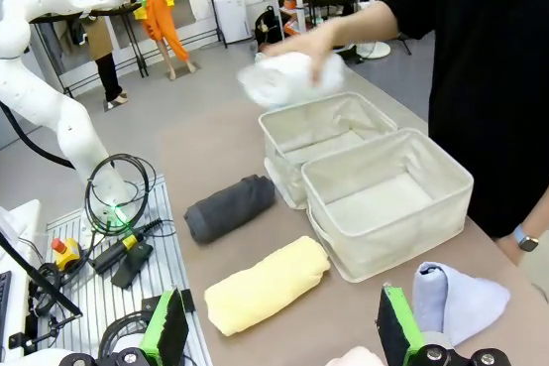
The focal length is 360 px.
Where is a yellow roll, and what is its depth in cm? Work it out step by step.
Position in the image: (253, 294)
Edge pixels: (209, 318), (326, 254)
Size in the image = sqrt((326 - 209)^2 + (318 - 254)^2) = 133 px
Physical size: about 23.7 cm
Distance from the camera = focal length * physical size / size in the image = 360 * 23.7 / 133 = 64.2 cm
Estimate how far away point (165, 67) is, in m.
3.963
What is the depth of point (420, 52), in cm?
334.5
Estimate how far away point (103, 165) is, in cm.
94.2
